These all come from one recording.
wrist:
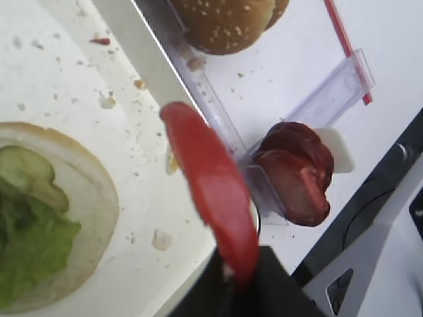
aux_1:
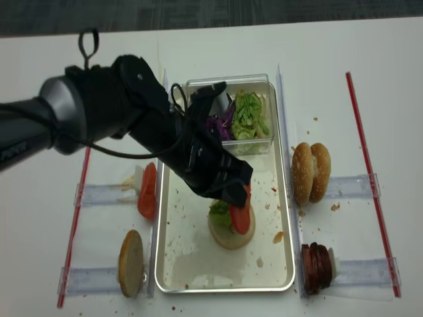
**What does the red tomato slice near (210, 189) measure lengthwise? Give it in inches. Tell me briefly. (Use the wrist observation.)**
The estimate for the length of the red tomato slice near (210, 189) is 1.8 in.

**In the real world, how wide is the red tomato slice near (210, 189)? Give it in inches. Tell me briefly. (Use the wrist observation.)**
Edge to edge, the red tomato slice near (210, 189) spans 0.5 in.

